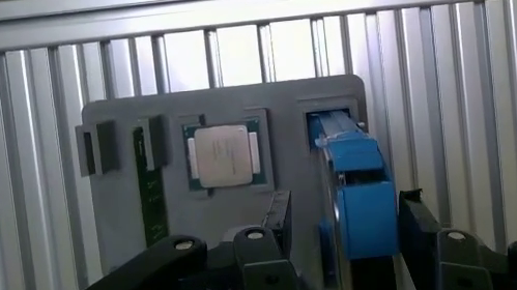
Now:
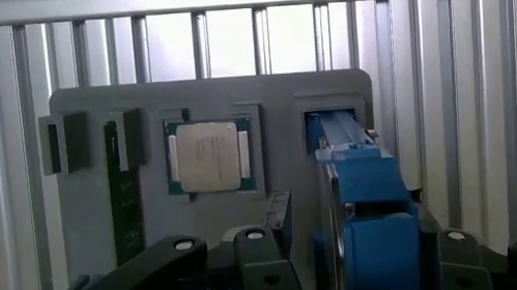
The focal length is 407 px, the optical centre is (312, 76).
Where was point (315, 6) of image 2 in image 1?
[312, 20]
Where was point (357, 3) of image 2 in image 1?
[349, 16]
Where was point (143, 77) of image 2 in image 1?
[163, 88]
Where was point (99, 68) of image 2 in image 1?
[124, 82]
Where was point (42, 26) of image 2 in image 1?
[74, 47]
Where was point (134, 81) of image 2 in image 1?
[155, 92]
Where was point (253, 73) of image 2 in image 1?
[259, 81]
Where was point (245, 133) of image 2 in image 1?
[254, 133]
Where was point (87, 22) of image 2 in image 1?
[112, 41]
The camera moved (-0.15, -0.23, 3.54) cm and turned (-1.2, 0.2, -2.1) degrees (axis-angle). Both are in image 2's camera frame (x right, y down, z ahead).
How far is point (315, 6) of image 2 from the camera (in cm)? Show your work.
Same point in image 1: (312, 20)
Lens distortion: small
Without the rotation = (312, 20) rotated by (1.2, -0.2, 2.1) degrees = (313, 11)
Parallax in y = 11 - 6 = 5 px, too small to triangulate
Depth ≈ 26.3 cm
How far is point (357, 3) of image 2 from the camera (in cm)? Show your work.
Same point in image 1: (349, 16)
Lens distortion: small
Without the rotation = (349, 16) rotated by (1.2, -0.2, 2.1) degrees = (350, 9)
Parallax in x = 350 - 357 = -7 px, too small to triangulate
Depth ≈ 26.1 cm
